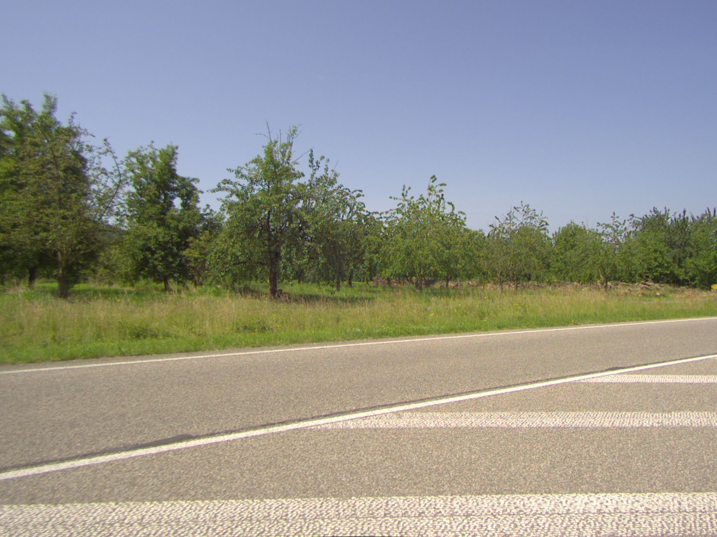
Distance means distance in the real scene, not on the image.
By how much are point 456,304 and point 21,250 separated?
16467mm

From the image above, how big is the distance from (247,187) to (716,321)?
56.2 ft

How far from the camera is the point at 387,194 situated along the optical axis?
81.7ft

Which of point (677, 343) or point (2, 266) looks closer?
point (677, 343)

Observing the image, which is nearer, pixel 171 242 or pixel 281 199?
pixel 281 199

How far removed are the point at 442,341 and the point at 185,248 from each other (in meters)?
17.1

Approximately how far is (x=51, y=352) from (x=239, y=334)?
3237mm

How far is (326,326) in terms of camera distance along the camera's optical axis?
34.5ft

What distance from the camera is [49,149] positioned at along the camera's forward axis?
17295mm

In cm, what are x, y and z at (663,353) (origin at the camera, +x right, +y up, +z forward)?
(591, -159, 847)

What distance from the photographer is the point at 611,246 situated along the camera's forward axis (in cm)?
3238

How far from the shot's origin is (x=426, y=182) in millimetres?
24246

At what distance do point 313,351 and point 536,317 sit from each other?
8205 mm

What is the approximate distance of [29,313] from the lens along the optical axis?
962 cm

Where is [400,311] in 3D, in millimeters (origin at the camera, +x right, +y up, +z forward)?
(1337, -1292, 13861)

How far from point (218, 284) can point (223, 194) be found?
5.74 metres

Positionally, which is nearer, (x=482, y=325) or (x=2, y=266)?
(x=482, y=325)

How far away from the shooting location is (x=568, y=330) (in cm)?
1164

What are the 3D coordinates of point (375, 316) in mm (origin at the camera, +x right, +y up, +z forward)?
(500, -1365, 12927)

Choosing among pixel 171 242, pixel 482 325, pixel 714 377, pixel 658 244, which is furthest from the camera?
pixel 658 244

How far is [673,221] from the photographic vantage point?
4733cm

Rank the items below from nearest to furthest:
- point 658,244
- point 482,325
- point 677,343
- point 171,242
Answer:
point 677,343 < point 482,325 < point 171,242 < point 658,244

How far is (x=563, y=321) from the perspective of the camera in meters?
13.6
